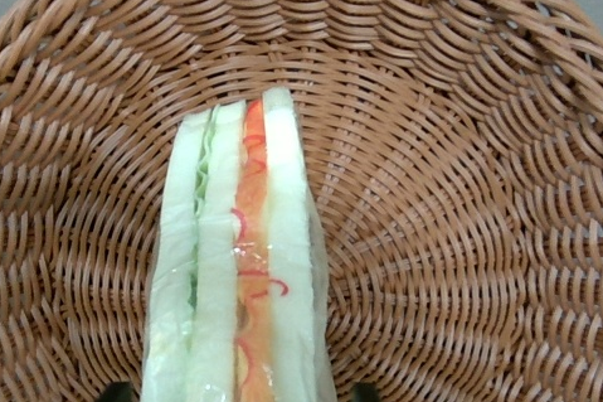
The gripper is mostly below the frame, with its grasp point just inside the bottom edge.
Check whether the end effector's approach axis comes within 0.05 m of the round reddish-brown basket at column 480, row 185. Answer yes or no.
No
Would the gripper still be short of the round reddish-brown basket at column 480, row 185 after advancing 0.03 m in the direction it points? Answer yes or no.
Yes
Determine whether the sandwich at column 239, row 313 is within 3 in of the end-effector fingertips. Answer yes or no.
Yes
